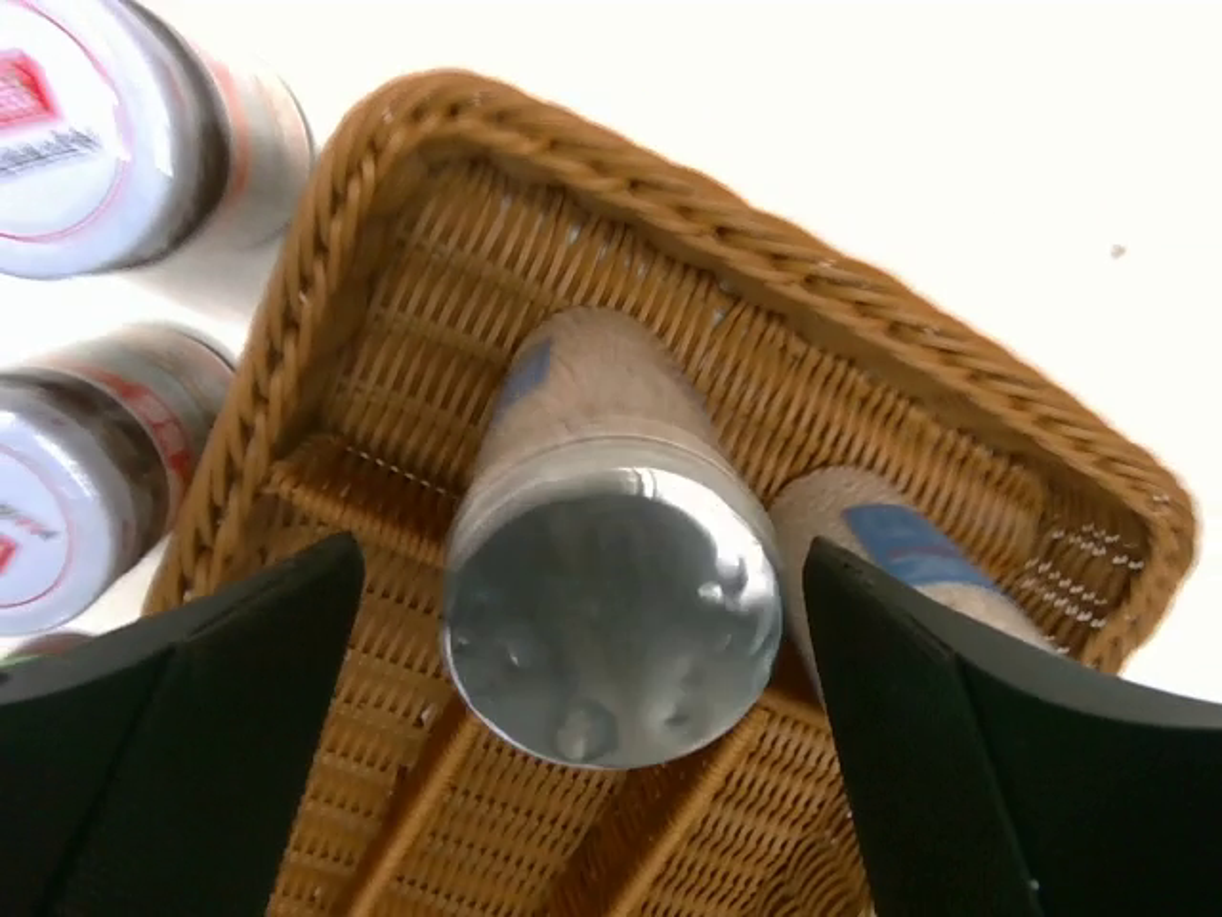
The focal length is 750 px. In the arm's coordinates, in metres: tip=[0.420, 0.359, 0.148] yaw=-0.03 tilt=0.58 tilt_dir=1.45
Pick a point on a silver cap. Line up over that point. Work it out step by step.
Silver cap: at (613, 629)
Spot straight below the gripper: (579, 553)
Gap right in the picture ≈ 0.005 m
Gap up in the picture ≈ -0.001 m
Picture right, in the arm's axes = (cos(yaw), sin(yaw)) = (cos(-0.03), sin(-0.03)) = (1.000, -0.030)
Picture up, in the arm's axes = (-sin(yaw), cos(yaw)) = (0.030, 1.000)
Move = gap right × picture right + gap up × picture up = 0.005 × (1.000, -0.030) + (-0.001) × (0.030, 1.000) = (0.005, -0.001) m
Target = tip + move = (0.420, 0.359) + (0.005, -0.001) = (0.425, 0.358) m
Length of the move = √(0.005² + (-0.001)²) = 0.005 m
Lined up before the move (within 0.02 m)? 0.005 < 0.02, so yes
